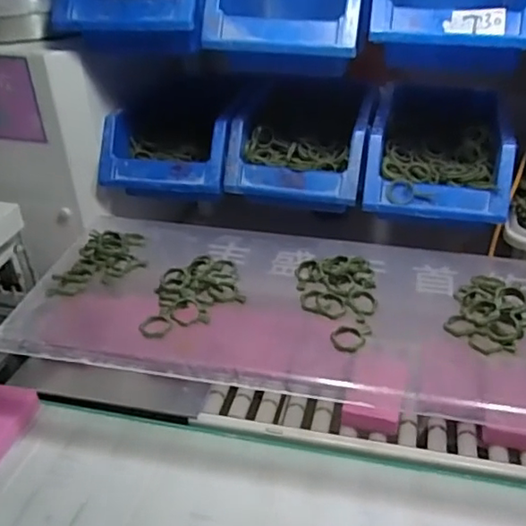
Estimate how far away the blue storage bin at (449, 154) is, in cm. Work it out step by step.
Edge pixels: (367, 152), (517, 152)
True span ≈ 14.4 cm
Apparent span = 517 − 367 = 150 px
Focal length ≈ 580 px
Depth = focal length × true span ÷ apparent span = 580 × 14.4 ÷ 150 = 55.7 cm
